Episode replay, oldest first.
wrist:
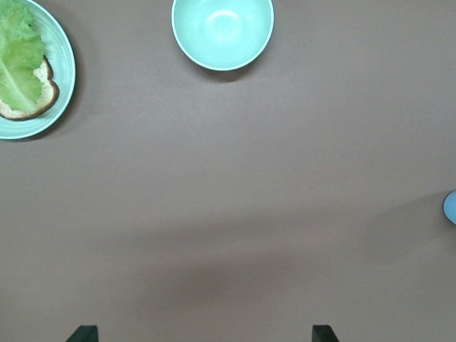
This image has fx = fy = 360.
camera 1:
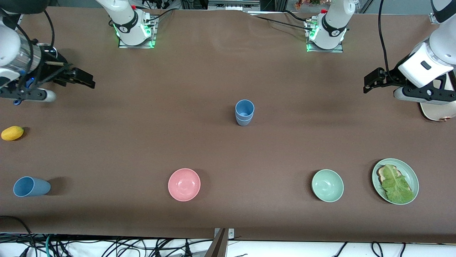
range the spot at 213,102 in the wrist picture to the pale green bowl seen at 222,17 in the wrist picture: 0.118 meters.
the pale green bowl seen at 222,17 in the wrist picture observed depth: 0.533 meters.
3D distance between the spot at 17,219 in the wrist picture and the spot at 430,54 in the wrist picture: 0.682 meters.
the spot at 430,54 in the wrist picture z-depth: 0.557 meters.
